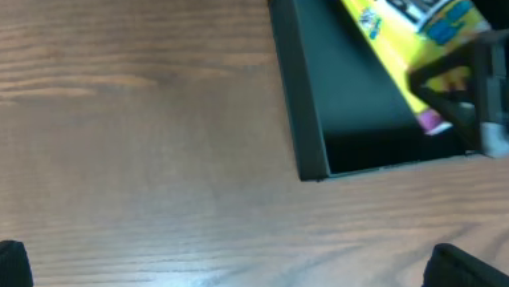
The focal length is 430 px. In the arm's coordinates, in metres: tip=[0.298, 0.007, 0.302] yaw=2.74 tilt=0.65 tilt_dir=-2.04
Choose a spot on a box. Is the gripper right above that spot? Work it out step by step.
Box: pixel (357, 133)
Spot straight below the gripper: (202, 214)
Gap right in the image ≈ 0.149 m
Gap up in the image ≈ 0.079 m
Image right, in the arm's axes = (cos(yaw), sin(yaw)) = (cos(2.74), sin(2.74)) = (-0.920, 0.391)
Image up, in the arm's axes = (-sin(yaw), cos(yaw)) = (-0.391, -0.920)
Move = gap right × image right + gap up × image up = 0.149 × (-0.920, 0.391) + 0.079 × (-0.391, -0.920) = (-0.168, -0.014) m
Target = tip + move = (0.298, 0.007) + (-0.168, -0.014) = (0.130, -0.007) m
Length of the move = √((-0.168)² + (-0.014)²) = 0.169 m
Lined up (within 0.02 m)? 0.169 ≥ 0.02, so no
